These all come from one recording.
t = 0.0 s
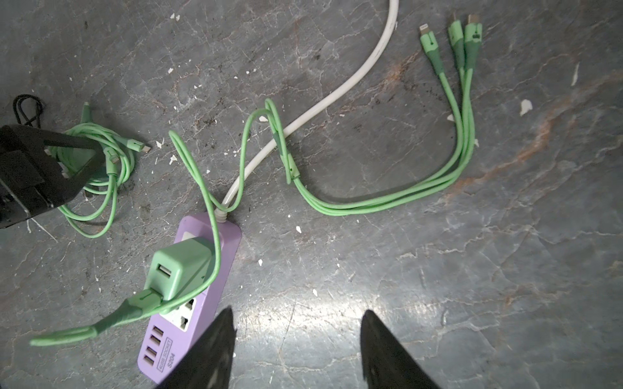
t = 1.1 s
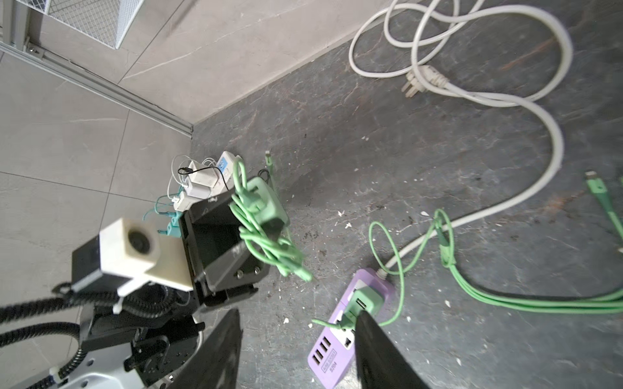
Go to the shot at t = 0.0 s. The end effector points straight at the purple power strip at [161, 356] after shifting 131 mm to the left and 139 mm down.
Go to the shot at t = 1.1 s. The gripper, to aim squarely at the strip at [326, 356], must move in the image down.
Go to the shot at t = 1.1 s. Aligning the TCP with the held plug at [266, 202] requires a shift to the left.
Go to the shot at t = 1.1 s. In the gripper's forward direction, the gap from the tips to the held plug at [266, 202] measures 104 mm.
